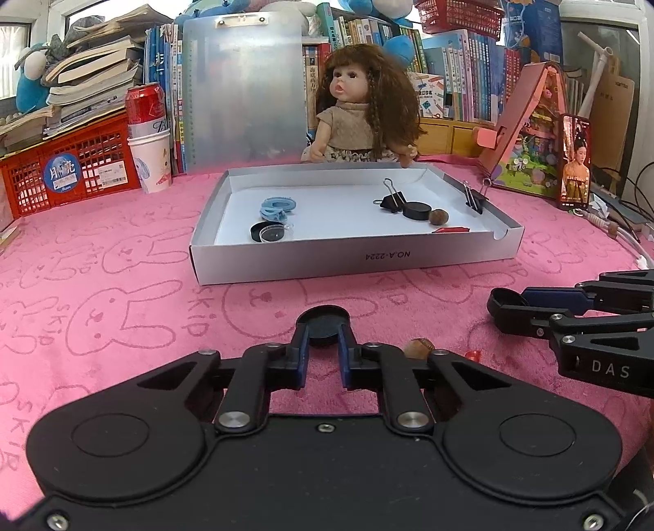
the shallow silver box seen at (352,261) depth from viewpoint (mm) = 234
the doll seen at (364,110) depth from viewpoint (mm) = 453
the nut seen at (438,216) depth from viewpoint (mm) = 314
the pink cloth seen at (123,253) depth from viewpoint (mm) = 272
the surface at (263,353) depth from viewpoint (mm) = 96
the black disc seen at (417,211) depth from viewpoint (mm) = 329
